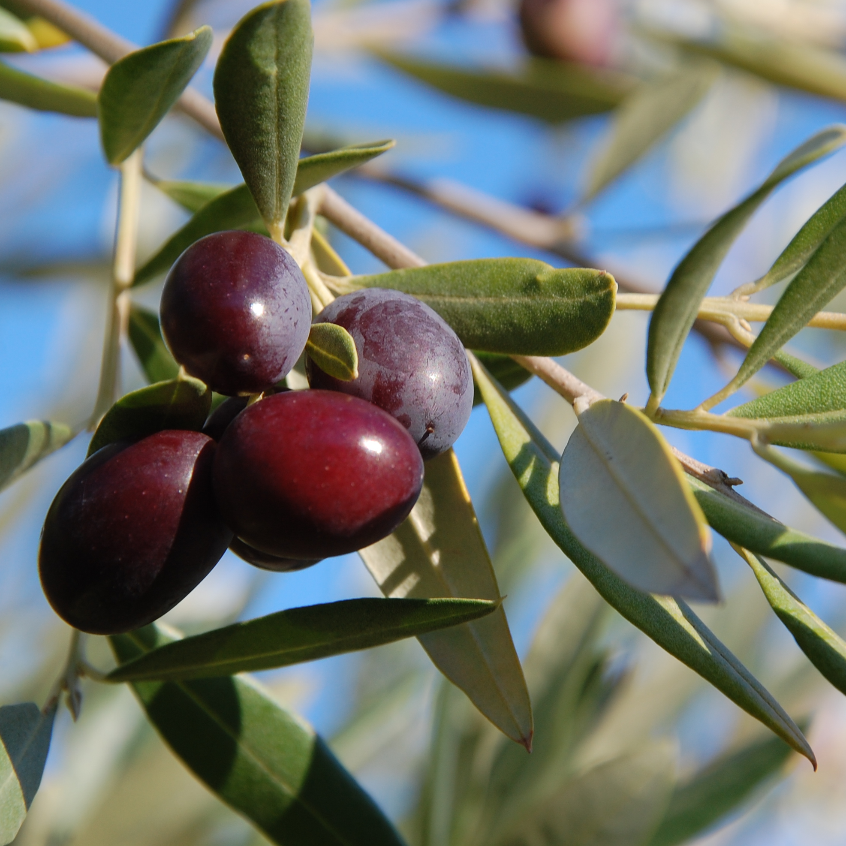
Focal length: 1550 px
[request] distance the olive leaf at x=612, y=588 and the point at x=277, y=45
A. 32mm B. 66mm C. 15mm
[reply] B
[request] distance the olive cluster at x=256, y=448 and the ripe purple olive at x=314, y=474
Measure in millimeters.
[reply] 6mm
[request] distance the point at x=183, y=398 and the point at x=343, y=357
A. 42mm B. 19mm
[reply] B
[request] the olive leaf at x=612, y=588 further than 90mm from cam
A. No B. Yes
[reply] B
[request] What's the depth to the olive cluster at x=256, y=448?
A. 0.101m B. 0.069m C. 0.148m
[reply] C
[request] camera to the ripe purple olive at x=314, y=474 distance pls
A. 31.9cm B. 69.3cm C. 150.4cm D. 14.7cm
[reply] D
